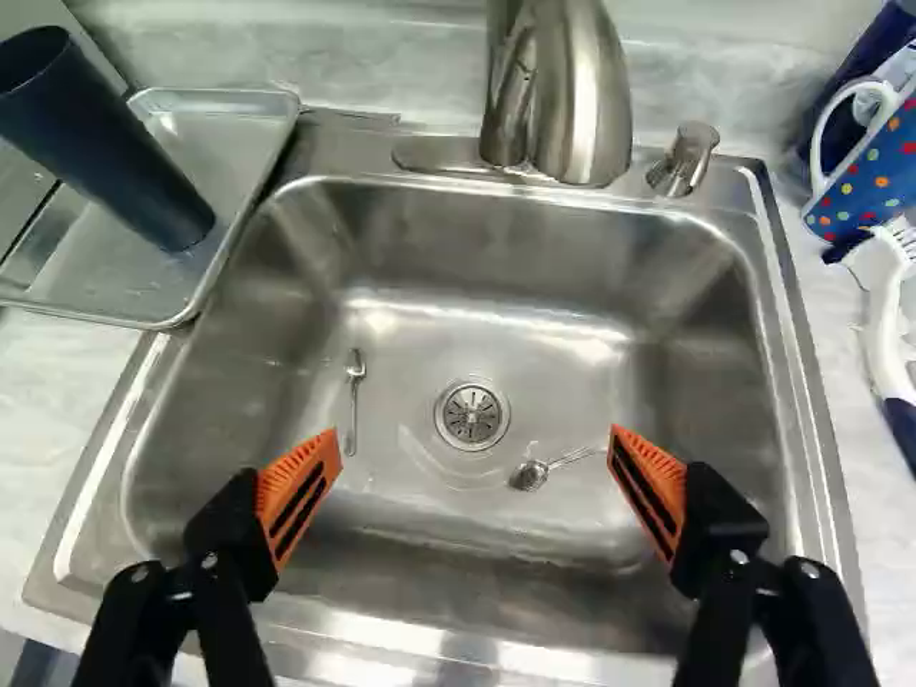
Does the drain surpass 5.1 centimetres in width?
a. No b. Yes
b.
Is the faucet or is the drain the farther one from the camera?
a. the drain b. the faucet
a.
